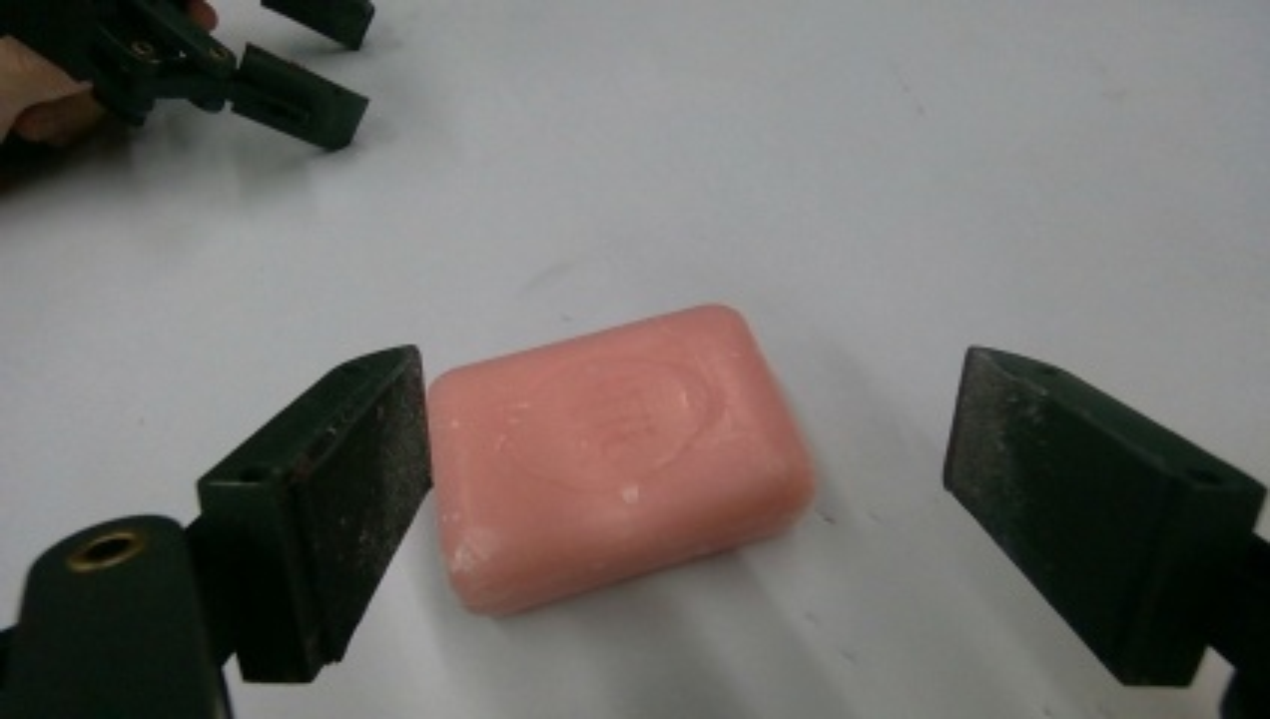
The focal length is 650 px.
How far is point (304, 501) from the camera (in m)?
0.065
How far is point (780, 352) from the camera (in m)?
0.178
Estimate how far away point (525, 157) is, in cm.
23.7
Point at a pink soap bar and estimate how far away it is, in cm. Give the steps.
Position in the image: (624, 462)
Edge pixels: (437, 505), (782, 401)
Apparent size = √((782 − 437)² + (505 − 401)²) = 360 px
Real size ≈ 7.4 cm
Distance from the camera = focal length × real size ÷ apparent size = 650 × 7.4 ÷ 360 = 13.4 cm
